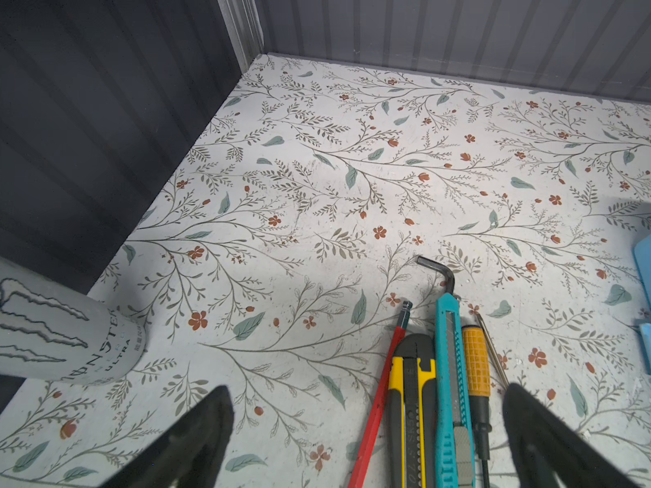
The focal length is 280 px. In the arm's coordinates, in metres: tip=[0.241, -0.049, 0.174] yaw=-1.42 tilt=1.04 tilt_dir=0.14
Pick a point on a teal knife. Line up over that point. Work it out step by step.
Teal knife: at (451, 379)
Spot straight below the gripper: (360, 423)
Gap right in the image ≈ 0.078 m
Gap up in the image ≈ 0.030 m
Image right, in the arm's axes = (cos(yaw), sin(yaw)) = (cos(-1.42), sin(-1.42)) = (0.150, -0.989)
Image up, in the arm's axes = (-sin(yaw), cos(yaw)) = (0.989, 0.150)
Move = gap right · image right + gap up · image up = 0.078 · (0.150, -0.989) + 0.030 · (0.989, 0.150) = (0.041, -0.073) m
Goal = tip + move = (0.241, -0.049) + (0.041, -0.073) = (0.282, -0.122) m
Distance to move = √(0.041² + (-0.073)²) = 0.084 m
Lined up already (within 0.02 m)? 0.084 ≥ 0.02, so no
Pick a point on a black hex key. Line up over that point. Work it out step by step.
Black hex key: at (439, 267)
Spot straight below the gripper: (360, 423)
Gap right in the image ≈ 0.085 m
Gap up in the image ≈ 0.135 m
Image right, in the arm's axes = (cos(yaw), sin(yaw)) = (cos(-1.42), sin(-1.42)) = (0.150, -0.989)
Image up, in the arm's axes = (-sin(yaw), cos(yaw)) = (0.989, 0.150)
Move = gap right · image right + gap up · image up = 0.085 · (0.150, -0.989) + 0.135 · (0.989, 0.150) = (0.146, -0.064) m
Goal = tip + move = (0.241, -0.049) + (0.146, -0.064) = (0.387, -0.113) m
Distance to move = √(0.146² + (-0.064)²) = 0.159 m
Lined up already (within 0.02 m)? 0.159 ≥ 0.02, so no
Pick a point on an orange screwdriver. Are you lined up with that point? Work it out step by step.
Orange screwdriver: at (476, 358)
Spot straight below the gripper: (360, 423)
Gap right in the image ≈ 0.103 m
Gap up in the image ≈ 0.044 m
Image right, in the arm's axes = (cos(yaw), sin(yaw)) = (cos(-1.42), sin(-1.42)) = (0.150, -0.989)
Image up, in the arm's axes = (-sin(yaw), cos(yaw)) = (0.989, 0.150)
Move = gap right · image right + gap up · image up = 0.103 · (0.150, -0.989) + 0.044 · (0.989, 0.150) = (0.059, -0.095) m
Goal = tip + move = (0.241, -0.049) + (0.059, -0.095) = (0.300, -0.144) m
Distance to move = √(0.059² + (-0.095)²) = 0.112 m
Lined up (within 0.02 m)? 0.112 ≥ 0.02, so no
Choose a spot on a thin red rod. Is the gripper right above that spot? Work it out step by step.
Thin red rod: at (381, 393)
Spot straight below the gripper: (360, 423)
Gap right in the image ≈ 0.017 m
Gap up in the image ≈ 0.021 m
Image right, in the arm's axes = (cos(yaw), sin(yaw)) = (cos(-1.42), sin(-1.42)) = (0.150, -0.989)
Image up, in the arm's axes = (-sin(yaw), cos(yaw)) = (0.989, 0.150)
Move = gap right · image right + gap up · image up = 0.017 · (0.150, -0.989) + 0.021 · (0.989, 0.150) = (0.023, -0.014) m
Goal = tip + move = (0.241, -0.049) + (0.023, -0.014) = (0.264, -0.063) m
Distance to move = √(0.023² + (-0.014)²) = 0.027 m
Lined up (within 0.02 m)? 0.027 ≥ 0.02, so no
